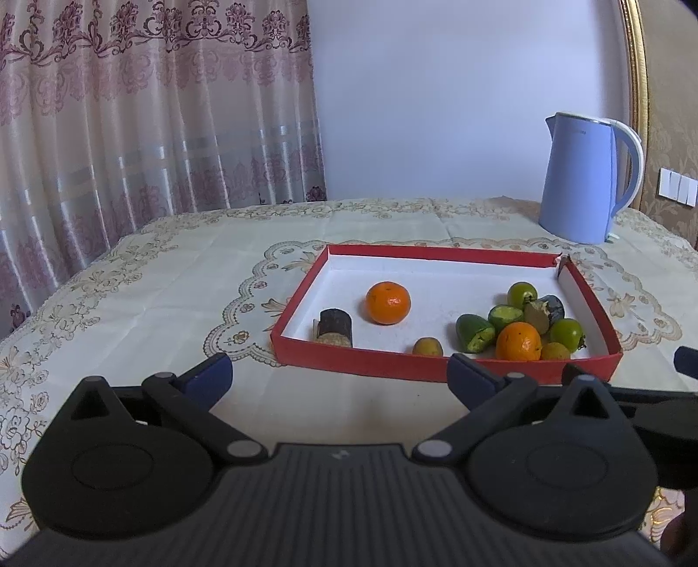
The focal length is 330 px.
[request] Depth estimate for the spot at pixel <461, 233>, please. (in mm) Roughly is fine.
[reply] Around 507 millimetres
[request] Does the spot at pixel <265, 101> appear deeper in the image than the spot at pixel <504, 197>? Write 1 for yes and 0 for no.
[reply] 1
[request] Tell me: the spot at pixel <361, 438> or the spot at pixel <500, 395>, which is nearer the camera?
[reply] The spot at pixel <500, 395>
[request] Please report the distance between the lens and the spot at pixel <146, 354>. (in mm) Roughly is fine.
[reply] Around 290 millimetres
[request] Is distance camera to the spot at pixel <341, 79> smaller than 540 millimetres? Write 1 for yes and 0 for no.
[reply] 0
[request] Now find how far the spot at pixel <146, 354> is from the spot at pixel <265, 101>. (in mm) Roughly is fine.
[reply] Around 1109 millimetres
